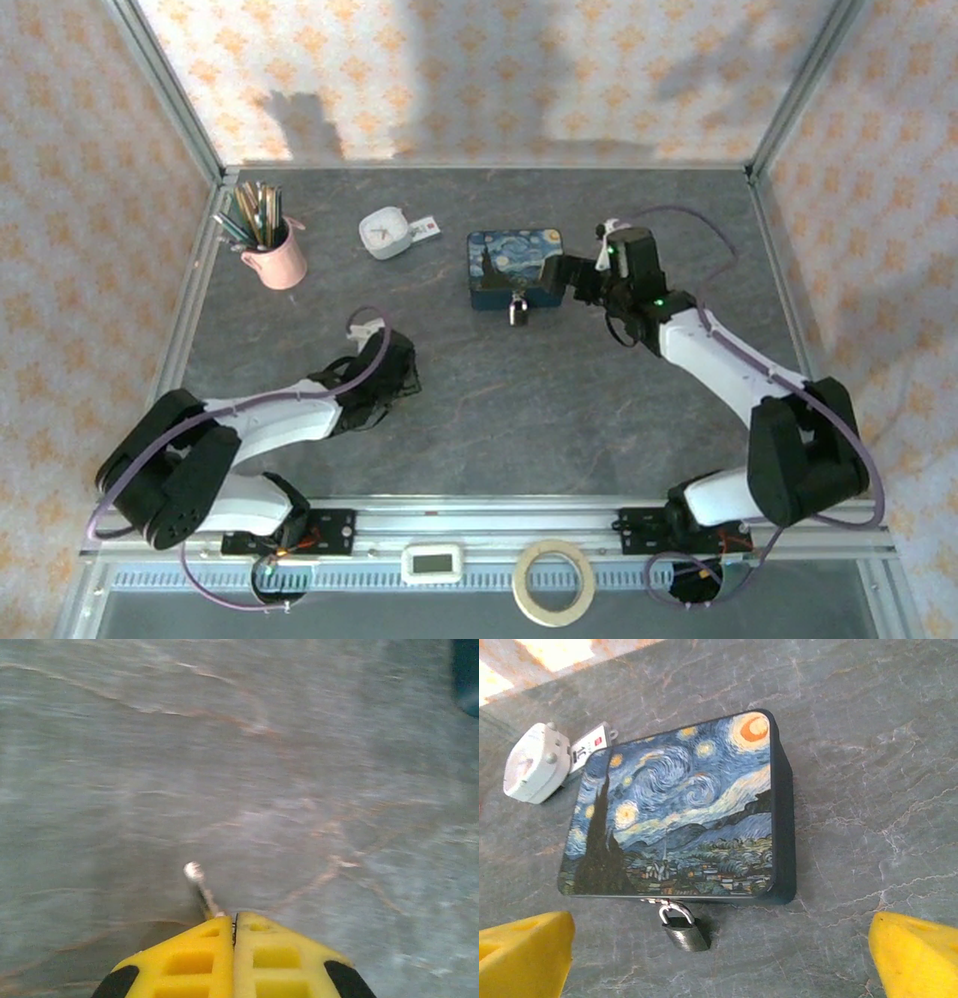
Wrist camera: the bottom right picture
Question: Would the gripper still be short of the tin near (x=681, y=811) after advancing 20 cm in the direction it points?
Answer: No

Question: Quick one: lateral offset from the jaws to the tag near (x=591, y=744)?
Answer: 17.0 cm to the left

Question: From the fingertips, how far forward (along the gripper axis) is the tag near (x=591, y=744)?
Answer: ~31.3 cm

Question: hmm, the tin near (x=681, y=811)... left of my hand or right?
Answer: Left

